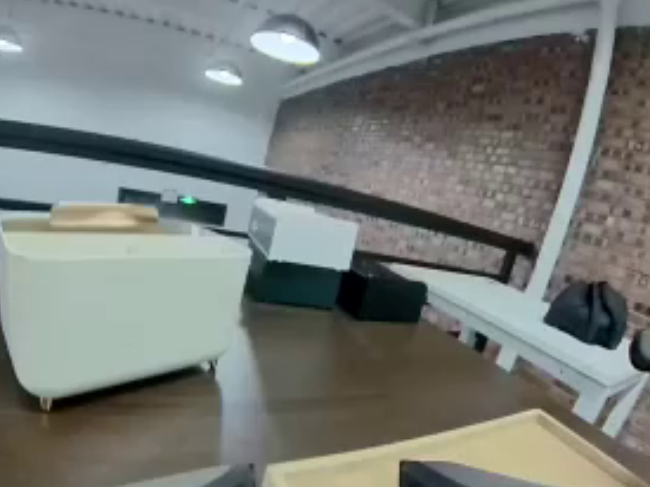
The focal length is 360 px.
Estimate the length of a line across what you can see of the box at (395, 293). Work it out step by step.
Physical size: about 16.6 cm
Opposite edges: (339, 290), (426, 295)
Apparent size = sqrt((426 - 339)^2 + (295 - 290)^2) = 87 px
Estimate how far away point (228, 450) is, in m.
0.261
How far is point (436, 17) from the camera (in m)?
2.879
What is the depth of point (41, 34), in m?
3.632
